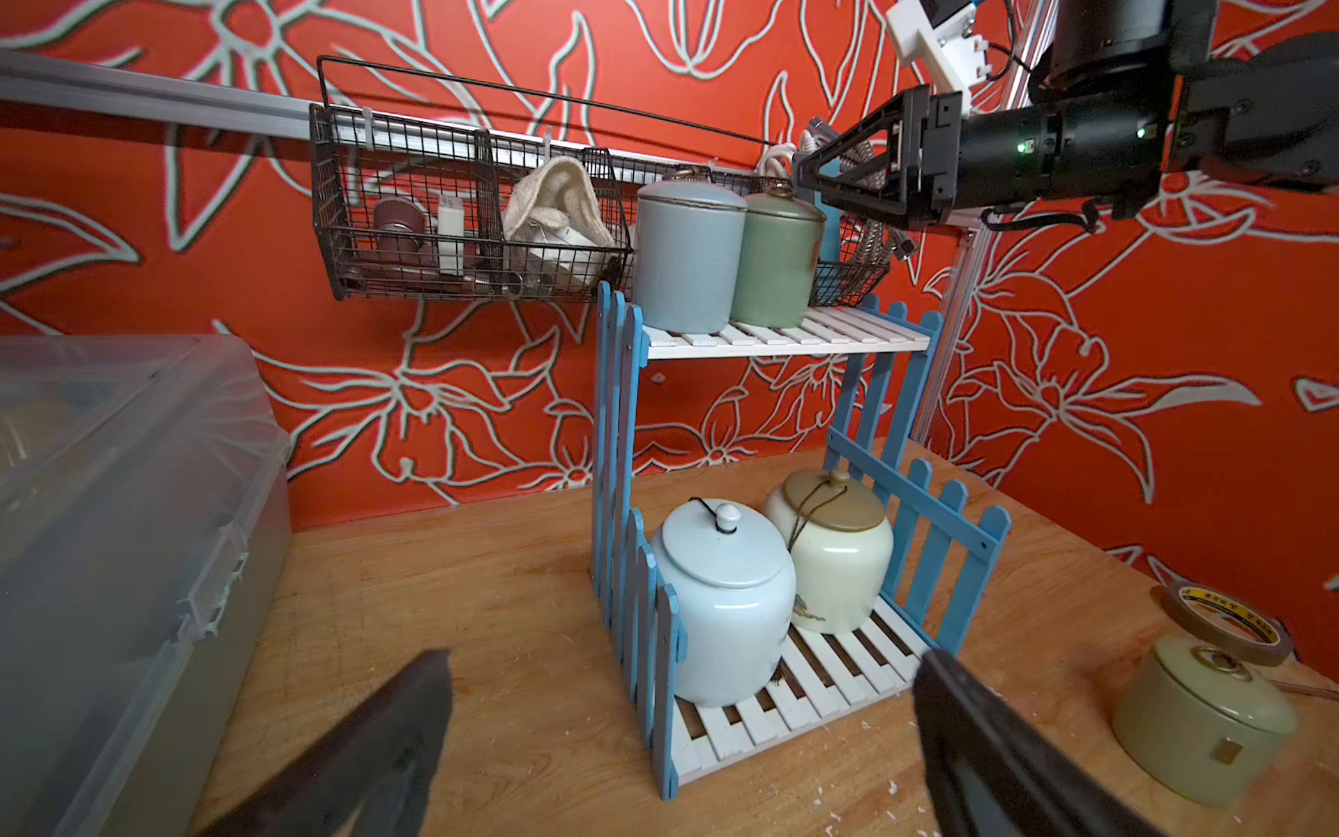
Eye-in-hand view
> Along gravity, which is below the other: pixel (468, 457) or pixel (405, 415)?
Pixel (468, 457).
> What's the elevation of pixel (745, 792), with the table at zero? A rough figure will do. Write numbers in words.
Zero inches.
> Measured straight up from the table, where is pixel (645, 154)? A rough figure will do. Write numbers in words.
Fifteen inches.
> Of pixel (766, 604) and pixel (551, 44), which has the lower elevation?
Pixel (766, 604).
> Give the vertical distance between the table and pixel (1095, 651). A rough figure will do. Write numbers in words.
Zero inches.
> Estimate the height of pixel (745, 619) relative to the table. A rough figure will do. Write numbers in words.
Four inches.
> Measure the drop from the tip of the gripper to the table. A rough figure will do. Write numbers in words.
Eleven inches.
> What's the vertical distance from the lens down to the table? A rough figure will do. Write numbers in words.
Fourteen inches.
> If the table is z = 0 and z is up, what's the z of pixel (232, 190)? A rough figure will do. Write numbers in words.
Thirteen inches.
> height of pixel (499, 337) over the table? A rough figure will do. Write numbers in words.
Eight inches.
